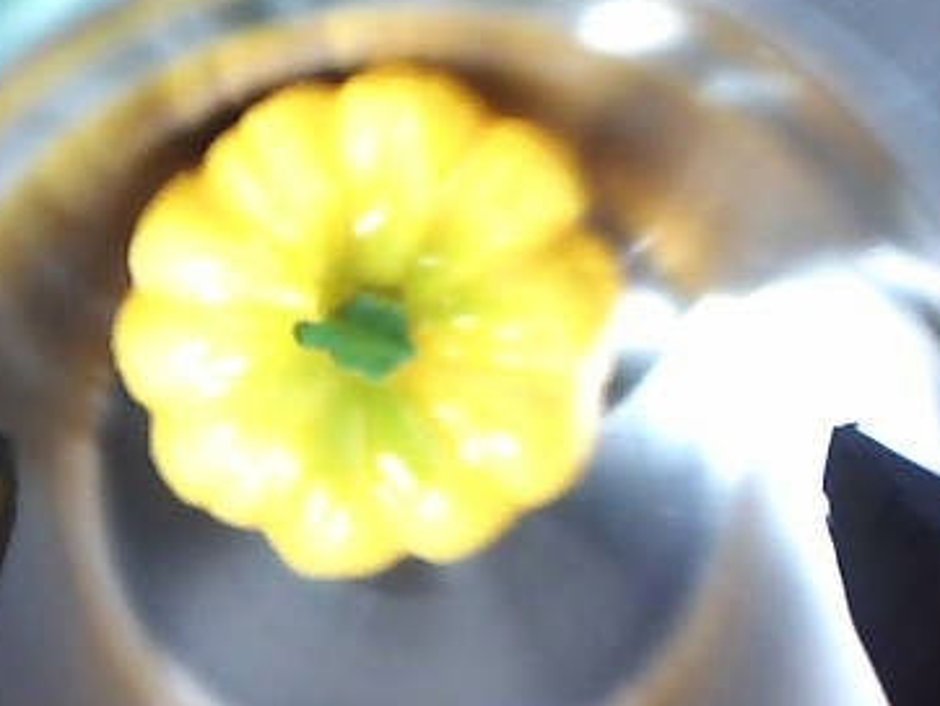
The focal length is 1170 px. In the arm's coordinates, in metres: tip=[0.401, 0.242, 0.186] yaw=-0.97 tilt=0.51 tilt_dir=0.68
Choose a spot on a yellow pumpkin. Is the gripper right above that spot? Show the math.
Yellow pumpkin: pixel (364, 320)
Spot straight below the gripper: (436, 434)
Gap right in the image ≈ -0.010 m
Gap up in the image ≈ 0.016 m
Image right, in the arm's axes = (cos(yaw), sin(yaw)) = (cos(-0.97), sin(-0.97)) = (0.565, -0.825)
Image up, in the arm's axes = (-sin(yaw), cos(yaw)) = (0.825, 0.565)
Move = gap right × image right + gap up × image up = -0.010 × (0.565, -0.825) + 0.016 × (0.825, 0.565) = (0.008, 0.017) m
Target = tip + move = (0.401, 0.242) + (0.008, 0.017) = (0.409, 0.259) m
Distance to move = √(0.008² + 0.017²) = 0.019 m
Lined up (within 0.02 m)? 0.019 < 0.02, so yes
